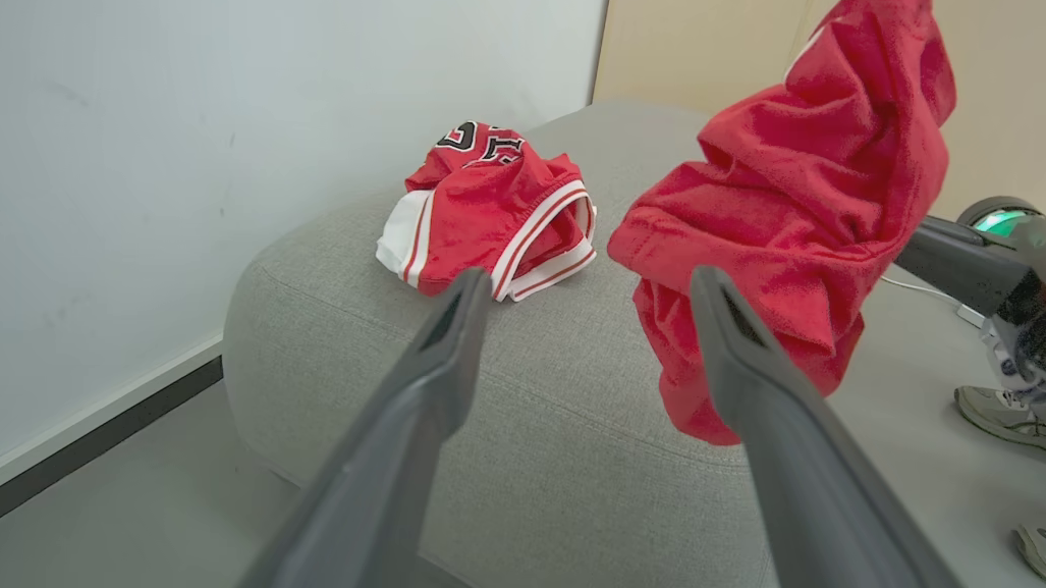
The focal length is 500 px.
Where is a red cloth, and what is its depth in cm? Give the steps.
Location: (796, 212)
Edge pixels: (710, 121), (879, 277)
Size in the image = sqrt((879 - 710)^2 + (277 - 121)^2) = 230 px
Physical size ≈ 7.8 cm
Distance from the camera = focal length * physical size / size in the image = 500 * 7.8 / 230 = 17.0 cm
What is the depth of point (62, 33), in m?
0.447
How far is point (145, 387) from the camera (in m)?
0.626
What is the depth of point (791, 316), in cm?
15.9
